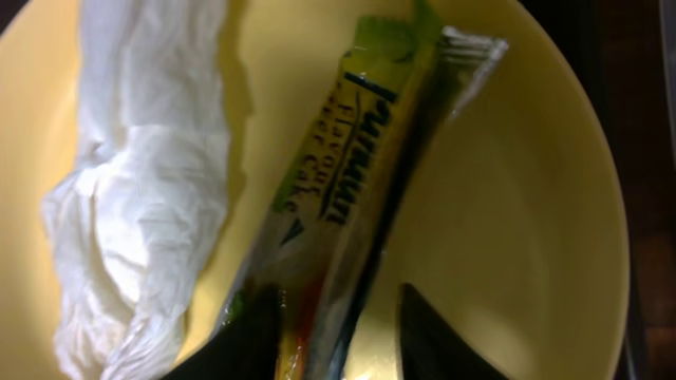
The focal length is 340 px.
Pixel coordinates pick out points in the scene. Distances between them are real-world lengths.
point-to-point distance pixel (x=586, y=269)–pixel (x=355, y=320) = 63 millimeters
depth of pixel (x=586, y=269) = 88 millimeters
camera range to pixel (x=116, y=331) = 100 millimeters
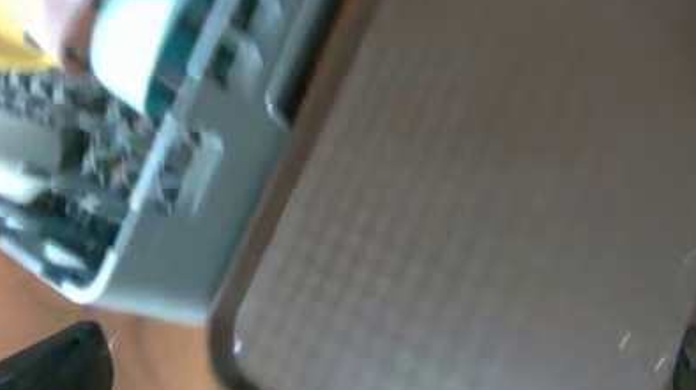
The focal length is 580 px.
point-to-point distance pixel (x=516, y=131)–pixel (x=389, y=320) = 144 millimeters
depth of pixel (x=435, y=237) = 366 millimeters
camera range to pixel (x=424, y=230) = 371 millimeters
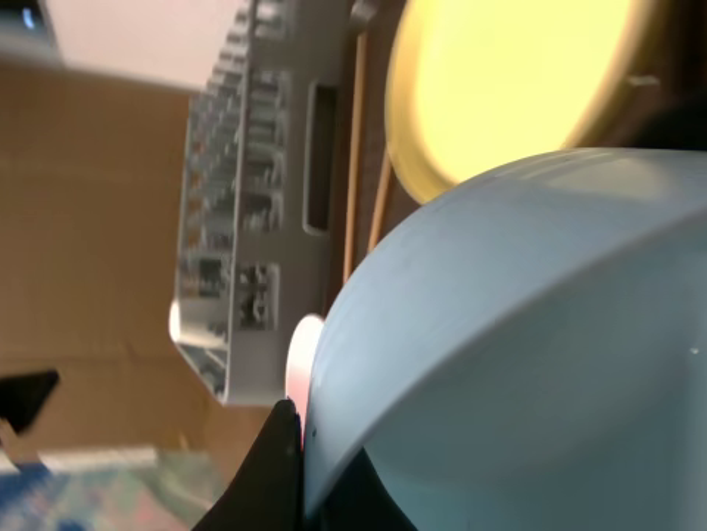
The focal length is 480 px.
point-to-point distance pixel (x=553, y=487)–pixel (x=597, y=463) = 13 millimeters
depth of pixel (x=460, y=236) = 74 millimeters
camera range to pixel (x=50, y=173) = 918 millimeters
